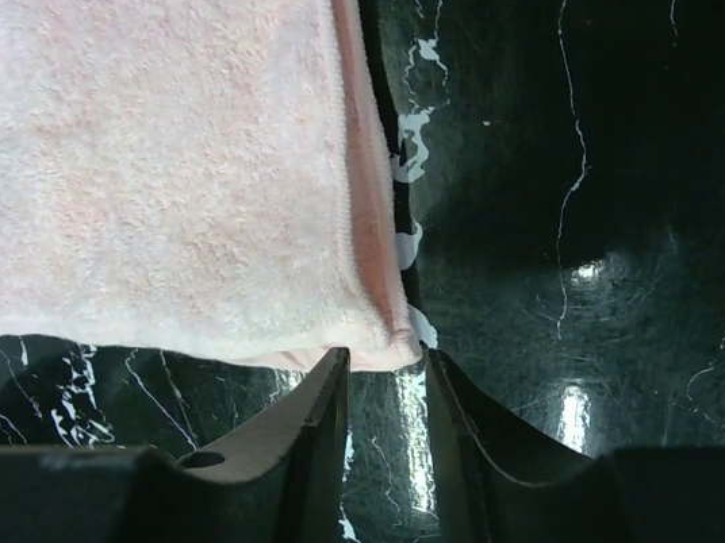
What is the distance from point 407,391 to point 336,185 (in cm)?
8.7

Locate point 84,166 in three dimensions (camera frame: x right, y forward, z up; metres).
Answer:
(-0.098, 0.193, 0.037)

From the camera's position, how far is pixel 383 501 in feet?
0.79

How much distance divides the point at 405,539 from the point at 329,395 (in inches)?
6.96

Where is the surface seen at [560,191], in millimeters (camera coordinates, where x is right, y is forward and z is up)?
(54, 143, 22)

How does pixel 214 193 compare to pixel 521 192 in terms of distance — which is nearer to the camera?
pixel 521 192

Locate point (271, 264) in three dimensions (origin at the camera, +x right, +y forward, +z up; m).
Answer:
(-0.030, 0.178, 0.002)

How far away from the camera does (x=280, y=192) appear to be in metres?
0.17

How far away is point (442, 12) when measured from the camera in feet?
0.44

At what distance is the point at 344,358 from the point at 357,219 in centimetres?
4.3

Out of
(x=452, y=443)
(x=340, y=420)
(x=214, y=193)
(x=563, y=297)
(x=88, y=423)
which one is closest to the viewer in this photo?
(x=452, y=443)

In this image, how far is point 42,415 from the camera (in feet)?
1.04

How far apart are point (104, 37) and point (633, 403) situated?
0.654 feet

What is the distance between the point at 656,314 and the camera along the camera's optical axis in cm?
14.9

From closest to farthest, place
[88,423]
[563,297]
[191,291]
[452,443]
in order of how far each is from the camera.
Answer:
1. [452,443]
2. [563,297]
3. [191,291]
4. [88,423]

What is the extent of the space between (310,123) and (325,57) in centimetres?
1.9

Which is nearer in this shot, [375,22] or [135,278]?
[375,22]

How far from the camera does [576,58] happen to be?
0.13 meters

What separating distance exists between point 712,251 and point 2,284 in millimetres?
267

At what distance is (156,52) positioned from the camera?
159mm

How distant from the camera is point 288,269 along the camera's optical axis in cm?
17.5

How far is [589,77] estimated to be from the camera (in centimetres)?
12.7

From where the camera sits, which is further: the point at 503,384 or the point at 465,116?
the point at 503,384
